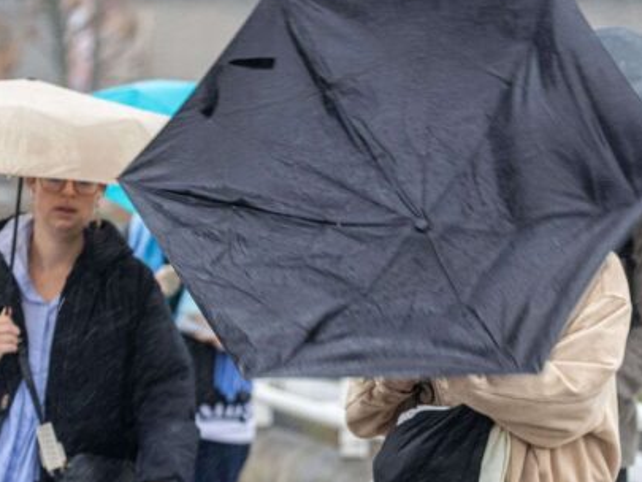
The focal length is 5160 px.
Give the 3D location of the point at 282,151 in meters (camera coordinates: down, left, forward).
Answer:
(-0.16, 0.07, 9.17)

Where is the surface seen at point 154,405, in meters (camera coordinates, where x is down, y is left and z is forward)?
(0.38, 0.38, 11.87)

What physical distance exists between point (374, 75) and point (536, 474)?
2.68 ft

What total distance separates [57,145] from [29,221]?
1.18ft

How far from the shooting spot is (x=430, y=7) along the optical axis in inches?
367

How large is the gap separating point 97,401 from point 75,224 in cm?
43

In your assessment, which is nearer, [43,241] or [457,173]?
[457,173]

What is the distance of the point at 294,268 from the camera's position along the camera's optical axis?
8.87 meters

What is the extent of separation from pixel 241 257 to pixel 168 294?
21.3ft

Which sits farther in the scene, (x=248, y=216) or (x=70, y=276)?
(x=70, y=276)

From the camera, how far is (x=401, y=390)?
976 cm

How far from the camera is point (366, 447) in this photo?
2066 centimetres

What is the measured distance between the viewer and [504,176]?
29.5 feet

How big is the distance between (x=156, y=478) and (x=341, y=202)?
2848mm

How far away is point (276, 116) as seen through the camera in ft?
30.4

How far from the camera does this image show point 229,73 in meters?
9.41

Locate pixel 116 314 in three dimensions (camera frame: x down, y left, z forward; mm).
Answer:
(169, 469, 11843)

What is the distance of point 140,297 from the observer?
11953 millimetres

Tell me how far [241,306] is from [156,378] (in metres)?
3.21

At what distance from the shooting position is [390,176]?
8978 millimetres
